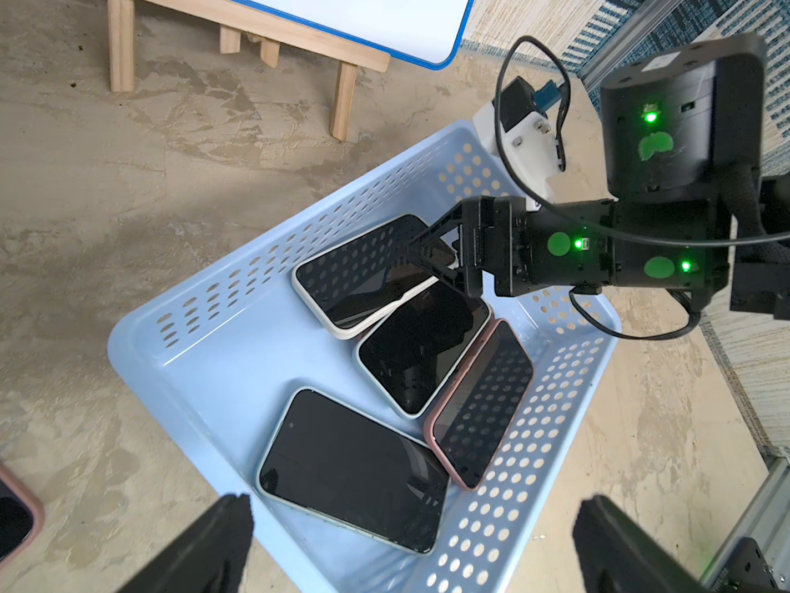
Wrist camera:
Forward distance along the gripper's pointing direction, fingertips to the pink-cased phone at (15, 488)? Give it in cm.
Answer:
7 cm.
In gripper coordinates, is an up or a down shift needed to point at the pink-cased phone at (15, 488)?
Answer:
Down.
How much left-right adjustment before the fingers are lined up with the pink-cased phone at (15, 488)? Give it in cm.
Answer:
Left 21 cm.
